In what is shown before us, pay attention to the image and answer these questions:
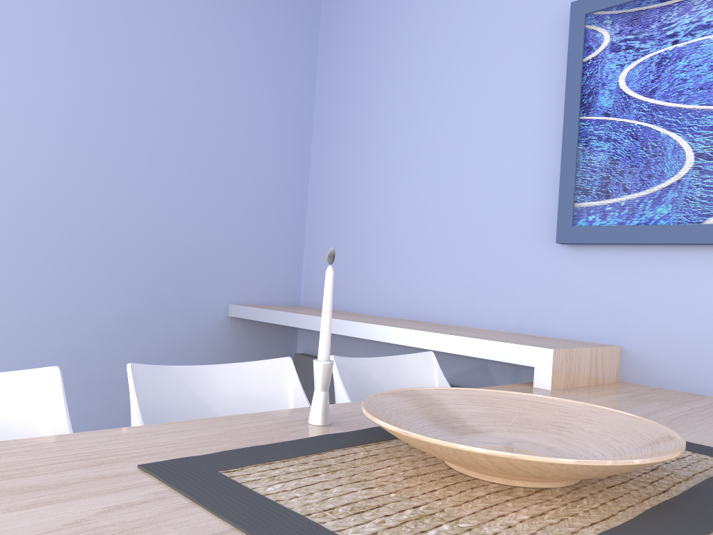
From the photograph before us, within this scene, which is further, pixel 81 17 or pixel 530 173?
pixel 81 17

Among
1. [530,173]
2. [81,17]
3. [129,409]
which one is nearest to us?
[530,173]

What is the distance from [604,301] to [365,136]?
4.99ft

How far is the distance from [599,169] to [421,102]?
1.01 m

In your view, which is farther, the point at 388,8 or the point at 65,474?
the point at 388,8

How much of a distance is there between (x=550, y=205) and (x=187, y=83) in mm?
1795

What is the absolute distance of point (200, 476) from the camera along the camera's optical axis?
840mm

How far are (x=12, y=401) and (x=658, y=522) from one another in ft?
3.68

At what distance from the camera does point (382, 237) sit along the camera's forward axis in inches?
120

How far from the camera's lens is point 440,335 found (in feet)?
7.07

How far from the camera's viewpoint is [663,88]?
2039 millimetres

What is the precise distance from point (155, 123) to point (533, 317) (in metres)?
1.90

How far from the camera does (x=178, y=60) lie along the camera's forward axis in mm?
2945

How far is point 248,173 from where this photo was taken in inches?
127

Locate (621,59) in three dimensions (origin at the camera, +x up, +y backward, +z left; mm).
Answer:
(723, -2148, -922)

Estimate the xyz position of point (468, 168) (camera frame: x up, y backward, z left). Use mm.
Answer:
(429, -2686, -489)

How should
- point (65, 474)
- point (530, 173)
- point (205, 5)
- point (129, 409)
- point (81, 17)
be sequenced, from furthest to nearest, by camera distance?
point (205, 5)
point (129, 409)
point (81, 17)
point (530, 173)
point (65, 474)

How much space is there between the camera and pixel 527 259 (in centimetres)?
244

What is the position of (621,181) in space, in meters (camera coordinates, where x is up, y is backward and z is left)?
(0.30, -2.12, -0.91)

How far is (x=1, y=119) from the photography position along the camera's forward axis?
2446 millimetres

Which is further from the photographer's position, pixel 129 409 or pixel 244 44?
pixel 244 44

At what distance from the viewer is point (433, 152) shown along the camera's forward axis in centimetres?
284

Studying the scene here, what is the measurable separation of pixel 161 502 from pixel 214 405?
772mm
